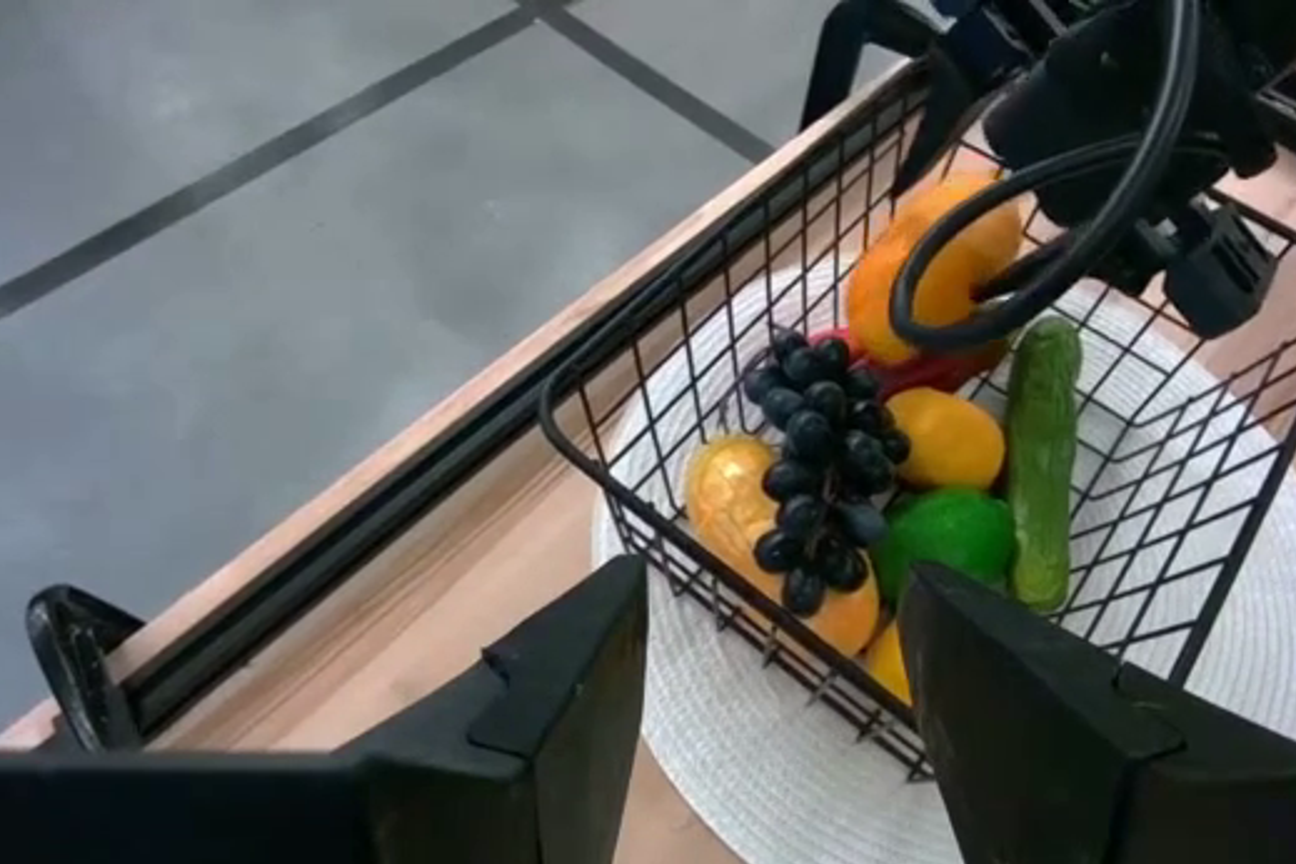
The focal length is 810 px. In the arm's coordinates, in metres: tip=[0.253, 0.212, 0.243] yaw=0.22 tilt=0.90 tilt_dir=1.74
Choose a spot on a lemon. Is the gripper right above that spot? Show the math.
Lemon: pixel (945, 438)
Going straight down, the gripper lands at: (703, 831)
Gap right in the picture ≈ 0.107 m
Gap up in the picture ≈ 0.159 m
Picture right, in the arm's axes = (cos(yaw), sin(yaw)) = (cos(0.22), sin(0.22)) = (0.976, 0.218)
Picture up, in the arm's axes = (-sin(yaw), cos(yaw)) = (-0.218, 0.976)
Move = gap right × picture right + gap up × picture up = 0.107 × (0.976, 0.218) + 0.159 × (-0.218, 0.976) = (0.070, 0.179) m
Target = tip + move = (0.253, 0.212) + (0.070, 0.179) = (0.323, 0.391) m
Length of the move = √(0.070² + 0.179²) = 0.192 m
Lined up (within 0.02 m)? 0.192 ≥ 0.02, so no
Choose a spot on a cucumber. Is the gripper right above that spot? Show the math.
Cucumber: pixel (1045, 463)
Going straight down, the gripper lands at: (703, 831)
Gap right in the picture ≈ 0.159 m
Gap up in the picture ≈ 0.155 m
Picture right, in the arm's axes = (cos(yaw), sin(yaw)) = (cos(0.22), sin(0.22)) = (0.976, 0.218)
Picture up, in the arm's axes = (-sin(yaw), cos(yaw)) = (-0.218, 0.976)
Move = gap right × picture right + gap up × picture up = 0.159 × (0.976, 0.218) + 0.155 × (-0.218, 0.976) = (0.121, 0.186) m
Target = tip + move = (0.253, 0.212) + (0.121, 0.186) = (0.374, 0.398) m
Length of the move = √(0.121² + 0.186²) = 0.222 m
Lined up (within 0.02 m)? 0.222 ≥ 0.02, so no
